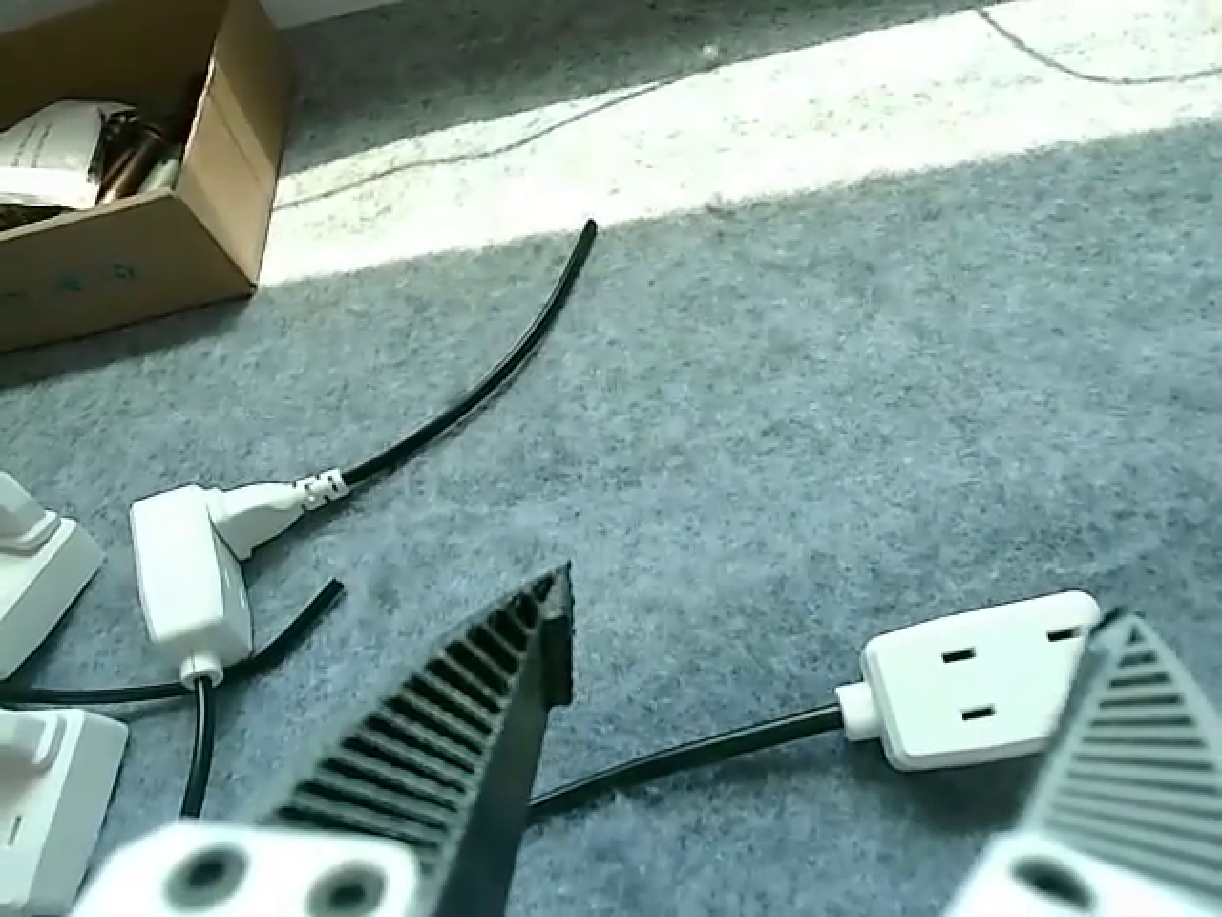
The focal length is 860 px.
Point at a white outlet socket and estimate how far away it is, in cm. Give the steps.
Pixel: (974, 677)
Opposite edges: (960, 615), (990, 761)
Size in the image = √((990 - 960)² + (761 - 615)²) = 149 px
Physical size ≈ 3.0 cm
Depth = focal length · physical size / size in the image = 860 · 3.0 / 149 = 17.3 cm
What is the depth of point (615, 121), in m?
0.33
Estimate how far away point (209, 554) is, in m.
0.24
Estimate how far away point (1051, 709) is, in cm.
17.3
